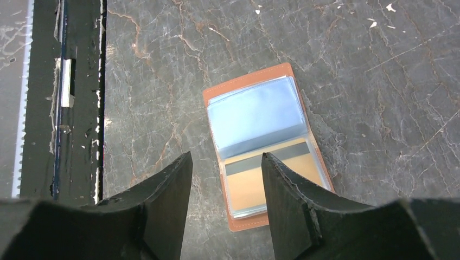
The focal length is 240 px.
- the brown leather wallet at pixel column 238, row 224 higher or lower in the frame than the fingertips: lower
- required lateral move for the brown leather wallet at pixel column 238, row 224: right
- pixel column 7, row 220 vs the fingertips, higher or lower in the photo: lower
